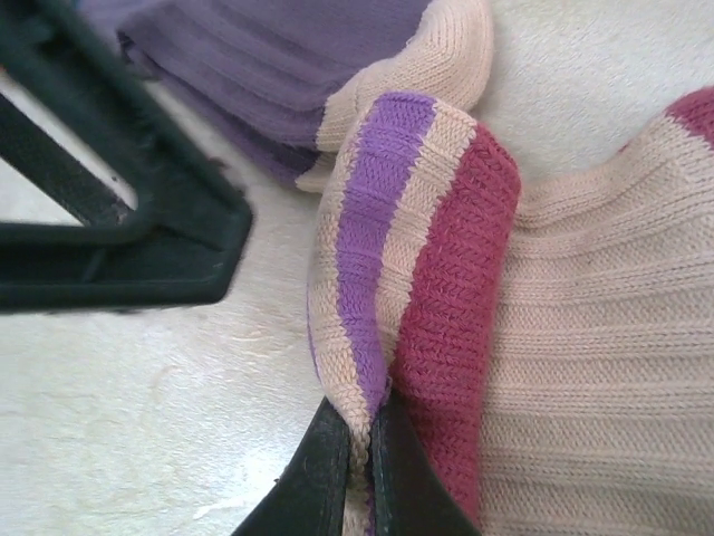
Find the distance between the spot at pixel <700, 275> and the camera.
8.3 centimetres

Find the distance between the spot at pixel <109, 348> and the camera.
15.0 centimetres

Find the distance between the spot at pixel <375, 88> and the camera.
11.8 centimetres

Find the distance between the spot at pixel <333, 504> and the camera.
5.5 centimetres

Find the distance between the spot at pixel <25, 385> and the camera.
15.7 centimetres

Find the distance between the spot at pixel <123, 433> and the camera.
13.4 centimetres

